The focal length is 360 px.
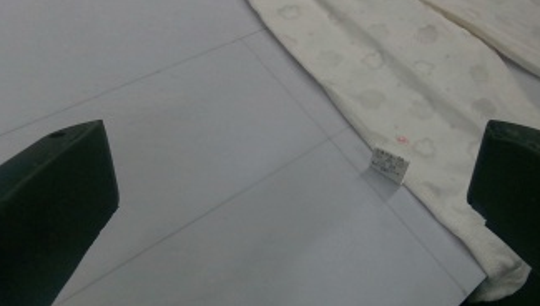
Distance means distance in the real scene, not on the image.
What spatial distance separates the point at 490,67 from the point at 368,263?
175mm

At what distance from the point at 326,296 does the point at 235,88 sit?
129mm

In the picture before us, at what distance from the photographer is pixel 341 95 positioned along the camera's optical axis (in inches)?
8.80

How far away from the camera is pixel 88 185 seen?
7.6 centimetres

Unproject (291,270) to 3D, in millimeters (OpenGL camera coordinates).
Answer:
(10, -56, -170)

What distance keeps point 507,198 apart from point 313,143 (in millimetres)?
136

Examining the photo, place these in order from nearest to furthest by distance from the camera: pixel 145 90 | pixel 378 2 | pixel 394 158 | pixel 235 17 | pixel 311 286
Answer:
pixel 311 286, pixel 394 158, pixel 145 90, pixel 235 17, pixel 378 2

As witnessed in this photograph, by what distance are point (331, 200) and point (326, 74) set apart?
87 millimetres

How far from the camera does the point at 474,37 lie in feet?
0.874

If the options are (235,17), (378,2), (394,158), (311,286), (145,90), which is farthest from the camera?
(378,2)

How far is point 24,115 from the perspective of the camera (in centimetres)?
19.0

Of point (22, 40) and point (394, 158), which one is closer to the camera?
point (394, 158)

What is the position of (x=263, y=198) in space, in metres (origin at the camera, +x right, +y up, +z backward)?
(-0.003, -0.024, -0.186)

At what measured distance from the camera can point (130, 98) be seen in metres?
0.206

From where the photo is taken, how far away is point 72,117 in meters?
0.194

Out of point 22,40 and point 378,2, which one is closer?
point 22,40

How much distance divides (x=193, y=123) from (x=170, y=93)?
2.5 cm

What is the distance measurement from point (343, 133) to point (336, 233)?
0.062m

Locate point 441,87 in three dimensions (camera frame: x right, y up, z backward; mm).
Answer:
(113, 43, -240)

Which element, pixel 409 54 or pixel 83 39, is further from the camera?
pixel 409 54

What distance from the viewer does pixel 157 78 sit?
0.216m

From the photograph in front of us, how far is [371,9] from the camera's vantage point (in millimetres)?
273

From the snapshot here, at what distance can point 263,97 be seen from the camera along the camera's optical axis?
0.221 metres
